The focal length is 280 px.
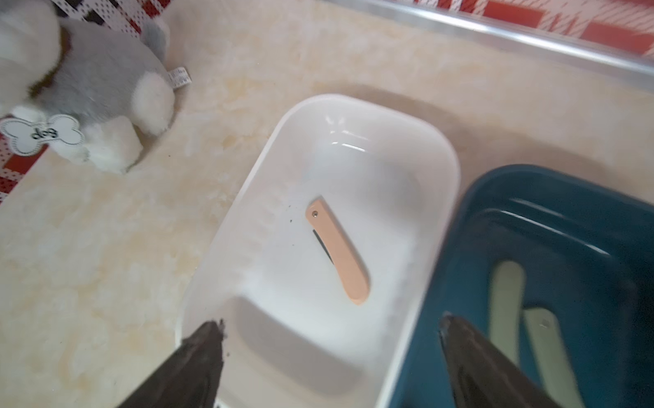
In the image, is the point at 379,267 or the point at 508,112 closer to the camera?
the point at 379,267

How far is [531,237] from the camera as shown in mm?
248

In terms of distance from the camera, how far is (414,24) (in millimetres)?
351

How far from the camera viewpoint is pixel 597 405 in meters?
0.21

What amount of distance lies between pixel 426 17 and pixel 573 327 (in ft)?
1.22

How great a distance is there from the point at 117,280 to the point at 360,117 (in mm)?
308

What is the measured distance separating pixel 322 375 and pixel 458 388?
0.626 ft

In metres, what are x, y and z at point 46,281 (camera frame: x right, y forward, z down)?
(-0.321, 0.324, 0.081)

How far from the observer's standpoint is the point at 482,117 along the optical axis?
29.5 cm

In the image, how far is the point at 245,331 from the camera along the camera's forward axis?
0.878 feet

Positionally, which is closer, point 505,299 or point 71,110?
point 505,299

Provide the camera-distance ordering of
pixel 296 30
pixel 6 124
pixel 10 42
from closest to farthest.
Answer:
pixel 10 42, pixel 6 124, pixel 296 30

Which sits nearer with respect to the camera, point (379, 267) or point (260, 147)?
point (379, 267)

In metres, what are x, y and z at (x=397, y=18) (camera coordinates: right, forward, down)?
(0.096, 0.362, -0.237)

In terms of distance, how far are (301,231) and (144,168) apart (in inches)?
8.79

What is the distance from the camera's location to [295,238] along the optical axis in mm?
286

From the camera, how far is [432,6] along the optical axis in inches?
14.83

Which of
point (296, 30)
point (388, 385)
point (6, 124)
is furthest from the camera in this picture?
point (296, 30)

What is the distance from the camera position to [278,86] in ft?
1.16

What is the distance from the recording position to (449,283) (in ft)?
0.82

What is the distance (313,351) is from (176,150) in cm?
27.3

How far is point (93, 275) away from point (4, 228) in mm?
162

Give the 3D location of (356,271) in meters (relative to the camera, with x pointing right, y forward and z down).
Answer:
(0.027, 0.259, 0.057)
